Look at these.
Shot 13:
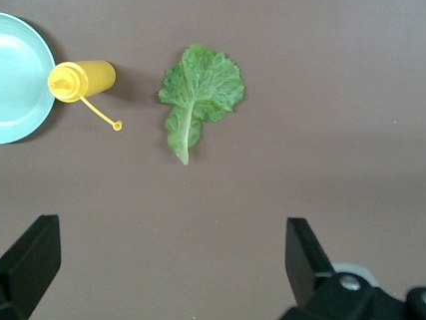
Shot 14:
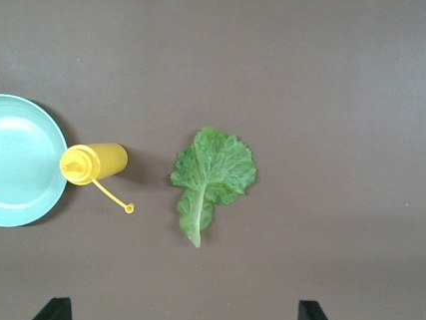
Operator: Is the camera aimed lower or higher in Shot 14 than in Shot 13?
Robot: higher
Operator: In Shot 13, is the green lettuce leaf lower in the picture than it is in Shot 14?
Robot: no
